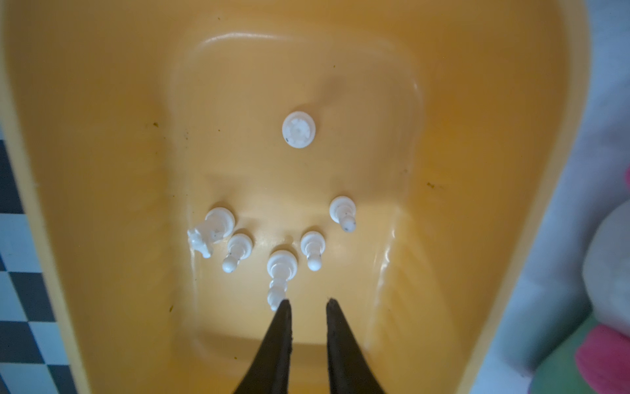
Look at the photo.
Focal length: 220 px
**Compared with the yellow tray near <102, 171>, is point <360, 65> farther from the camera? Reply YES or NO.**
YES.

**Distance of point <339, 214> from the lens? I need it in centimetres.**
Looks like 12.8 cm.

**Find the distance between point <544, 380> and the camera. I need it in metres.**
Close to 0.154 m.

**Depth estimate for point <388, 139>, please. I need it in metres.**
The depth is 0.124 m.

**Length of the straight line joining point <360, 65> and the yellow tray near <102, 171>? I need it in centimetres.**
Approximately 12.5 cm.

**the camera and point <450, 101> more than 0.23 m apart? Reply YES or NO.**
NO.

